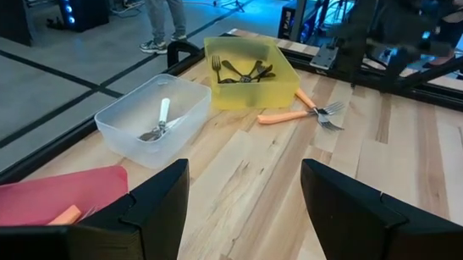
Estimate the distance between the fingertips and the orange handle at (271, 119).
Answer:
0.44 m.
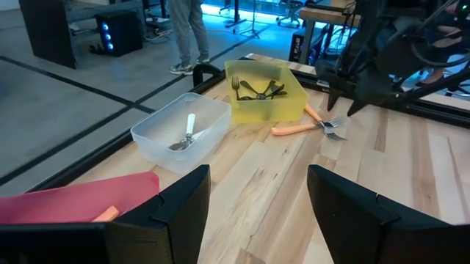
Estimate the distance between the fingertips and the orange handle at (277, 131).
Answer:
0.44 m.
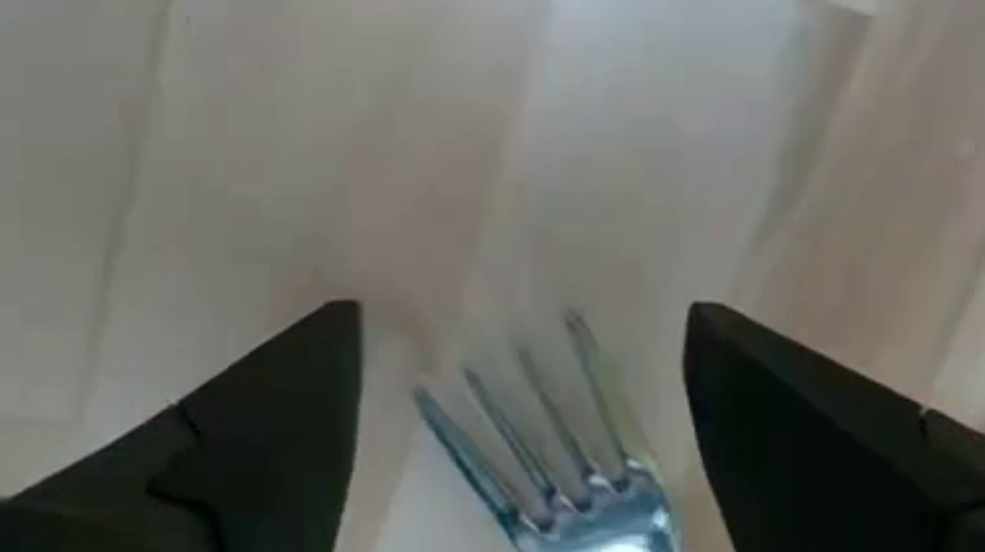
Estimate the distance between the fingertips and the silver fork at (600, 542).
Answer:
0.04 m.
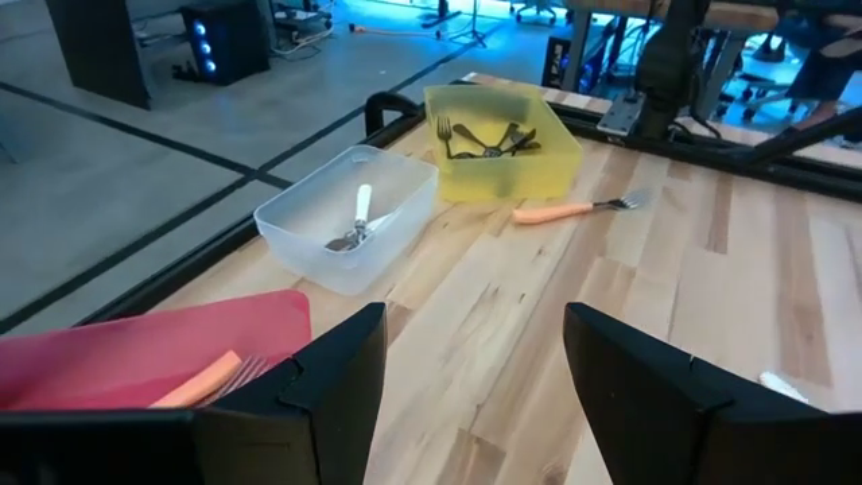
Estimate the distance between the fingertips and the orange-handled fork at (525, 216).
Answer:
0.44 m.
